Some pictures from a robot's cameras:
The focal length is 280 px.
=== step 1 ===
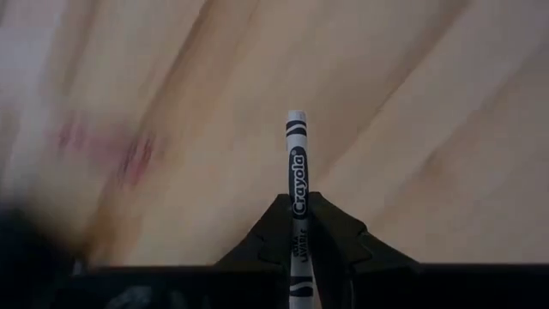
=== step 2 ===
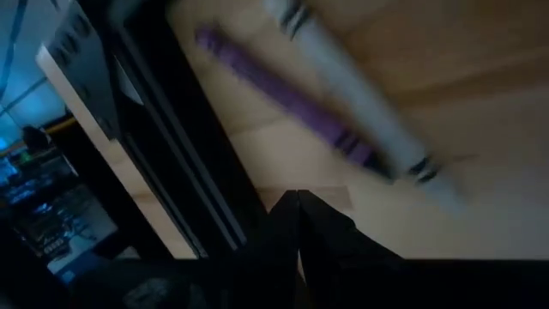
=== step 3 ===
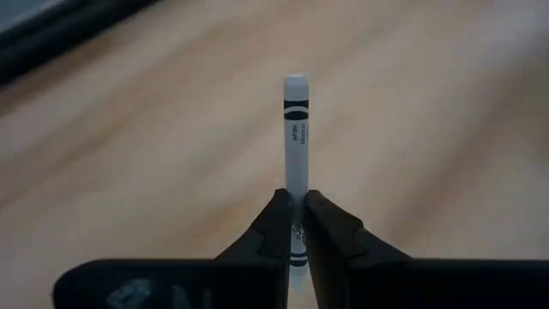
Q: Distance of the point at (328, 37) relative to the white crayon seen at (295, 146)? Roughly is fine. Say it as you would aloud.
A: Sixteen centimetres
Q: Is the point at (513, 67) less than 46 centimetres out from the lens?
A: Yes
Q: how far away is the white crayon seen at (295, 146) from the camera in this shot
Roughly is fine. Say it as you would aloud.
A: Ten centimetres
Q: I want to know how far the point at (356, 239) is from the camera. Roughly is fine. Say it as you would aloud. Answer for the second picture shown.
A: Seven centimetres
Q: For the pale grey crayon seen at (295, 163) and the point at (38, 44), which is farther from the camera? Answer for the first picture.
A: The point at (38, 44)
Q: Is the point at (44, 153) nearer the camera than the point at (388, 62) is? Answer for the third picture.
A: Yes
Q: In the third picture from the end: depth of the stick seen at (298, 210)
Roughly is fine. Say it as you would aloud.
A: Ten centimetres
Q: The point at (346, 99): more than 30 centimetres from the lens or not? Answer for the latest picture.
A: No
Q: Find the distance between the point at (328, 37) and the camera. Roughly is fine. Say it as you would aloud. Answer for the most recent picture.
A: Twenty-three centimetres
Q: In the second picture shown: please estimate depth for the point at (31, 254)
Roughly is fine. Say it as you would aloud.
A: Forty-two centimetres
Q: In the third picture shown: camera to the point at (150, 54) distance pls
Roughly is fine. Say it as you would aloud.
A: Twenty centimetres
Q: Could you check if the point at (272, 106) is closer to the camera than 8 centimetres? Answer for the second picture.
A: No
